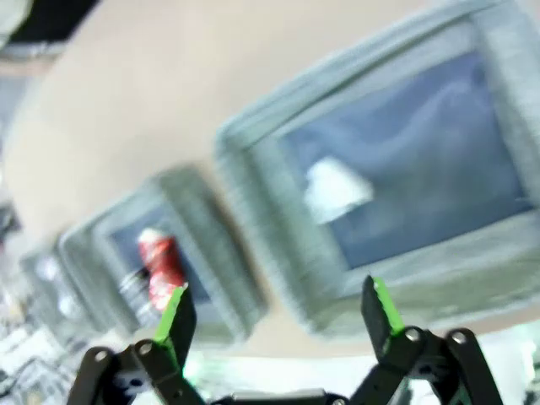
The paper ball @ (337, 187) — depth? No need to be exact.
0.29 meters
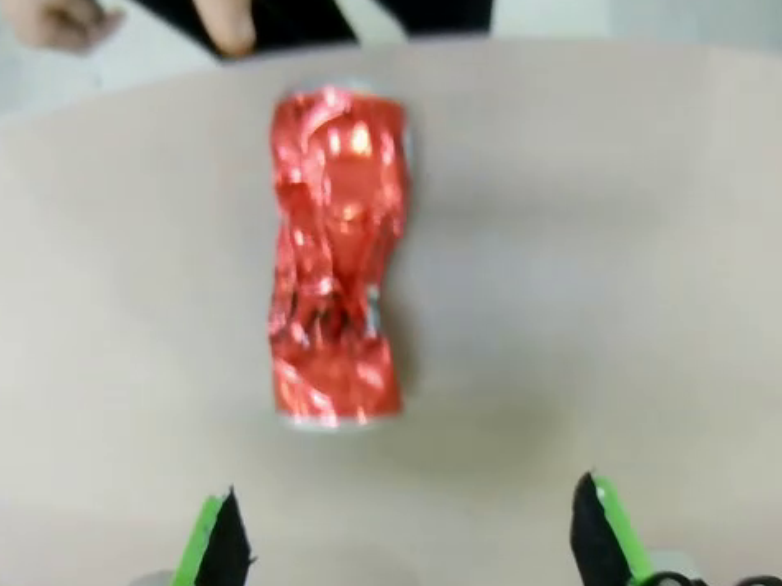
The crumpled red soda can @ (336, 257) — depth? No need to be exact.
0.22 meters
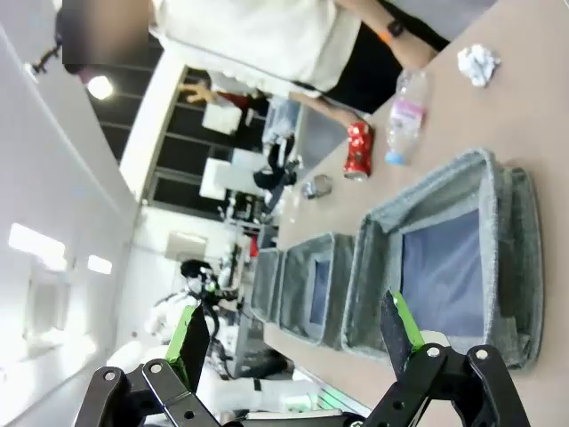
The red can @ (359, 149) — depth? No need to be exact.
0.67 meters
